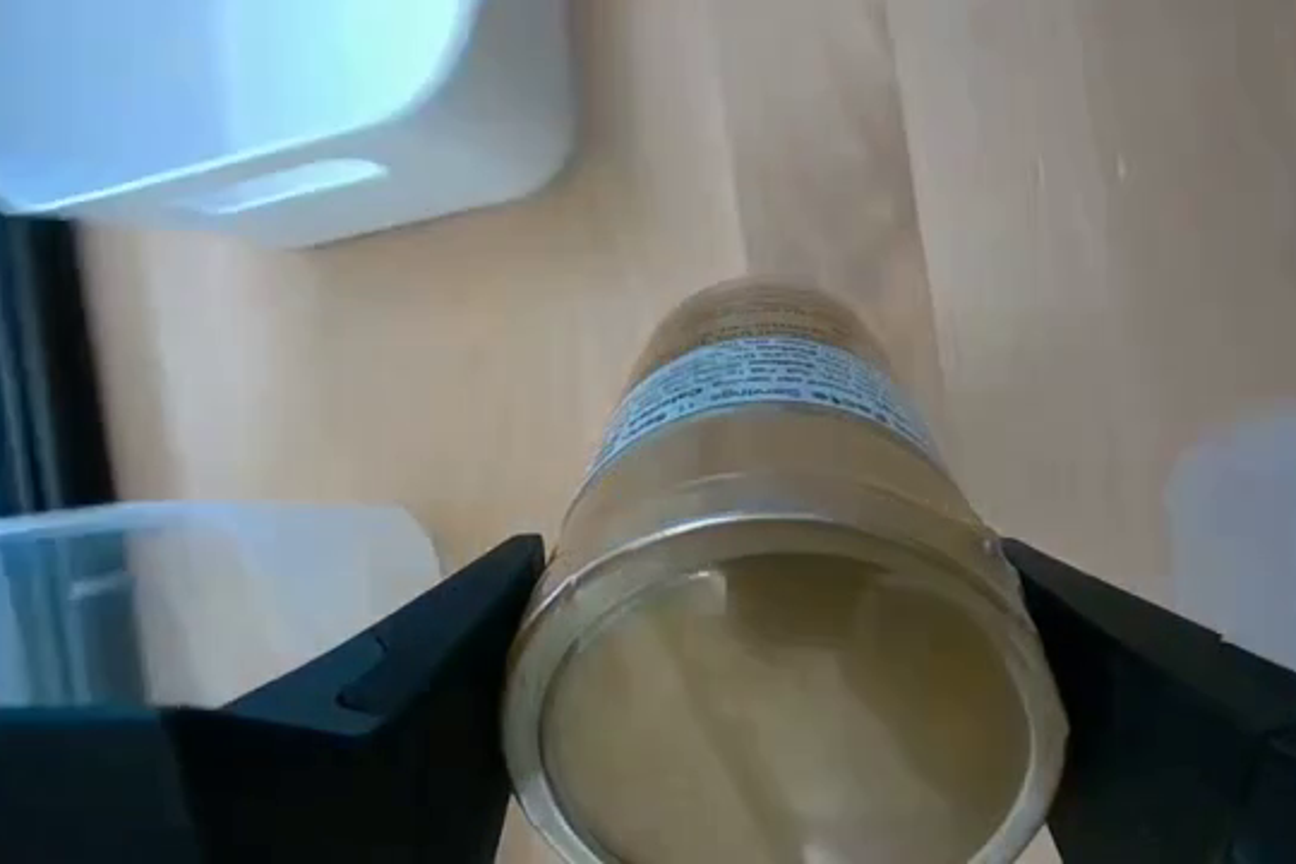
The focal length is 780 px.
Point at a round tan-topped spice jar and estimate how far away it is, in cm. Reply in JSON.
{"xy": [786, 704], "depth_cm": 7.9}
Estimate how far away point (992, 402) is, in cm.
20.3
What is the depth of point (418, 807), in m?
0.065
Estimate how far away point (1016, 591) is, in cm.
7.6
